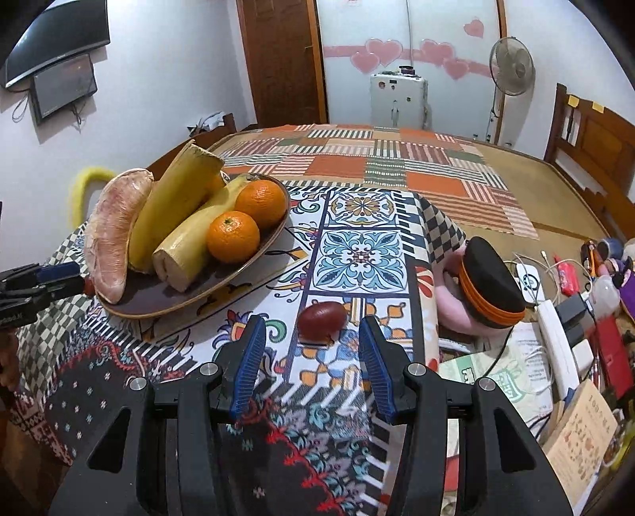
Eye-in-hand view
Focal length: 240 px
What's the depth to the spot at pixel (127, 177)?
About 14.3cm.

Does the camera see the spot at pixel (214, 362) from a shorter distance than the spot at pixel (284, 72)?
Yep.

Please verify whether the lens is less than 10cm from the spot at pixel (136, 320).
Nope.

